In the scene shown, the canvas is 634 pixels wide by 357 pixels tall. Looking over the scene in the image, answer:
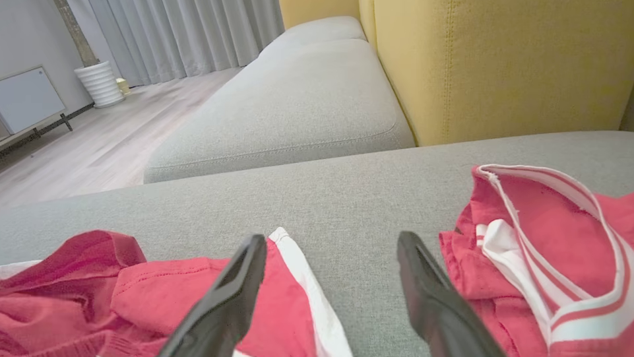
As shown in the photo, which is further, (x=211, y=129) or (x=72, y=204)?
(x=211, y=129)

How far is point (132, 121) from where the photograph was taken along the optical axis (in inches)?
99.64

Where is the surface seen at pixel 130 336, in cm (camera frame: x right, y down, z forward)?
(-12.2, 10.3, 20.4)

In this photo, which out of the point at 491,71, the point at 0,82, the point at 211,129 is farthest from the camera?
the point at 0,82

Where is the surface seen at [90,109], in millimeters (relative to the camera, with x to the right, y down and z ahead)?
(-2215, -671, 3293)

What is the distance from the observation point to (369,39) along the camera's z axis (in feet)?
5.665

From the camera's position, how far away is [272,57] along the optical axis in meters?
1.421

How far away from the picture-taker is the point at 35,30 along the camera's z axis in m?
2.844

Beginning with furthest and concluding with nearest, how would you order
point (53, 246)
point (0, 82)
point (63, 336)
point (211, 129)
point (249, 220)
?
point (0, 82)
point (211, 129)
point (53, 246)
point (249, 220)
point (63, 336)

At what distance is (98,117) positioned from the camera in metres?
2.888

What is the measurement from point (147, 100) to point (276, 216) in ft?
10.717

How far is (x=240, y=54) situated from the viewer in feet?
12.352

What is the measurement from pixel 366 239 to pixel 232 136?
18.55 inches

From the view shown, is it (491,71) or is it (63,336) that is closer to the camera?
(63,336)

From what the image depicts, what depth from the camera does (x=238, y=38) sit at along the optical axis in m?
3.689

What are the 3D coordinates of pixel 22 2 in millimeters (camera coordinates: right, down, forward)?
(-2393, -1435, 2762)

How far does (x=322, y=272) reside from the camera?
0.805ft

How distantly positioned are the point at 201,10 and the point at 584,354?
411.6 centimetres

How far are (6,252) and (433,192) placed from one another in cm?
49.8

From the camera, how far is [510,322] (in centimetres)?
17.4

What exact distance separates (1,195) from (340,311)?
2.237 m

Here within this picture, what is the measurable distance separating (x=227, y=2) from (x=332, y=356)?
13.000 ft

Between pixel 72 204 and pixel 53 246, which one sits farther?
pixel 72 204
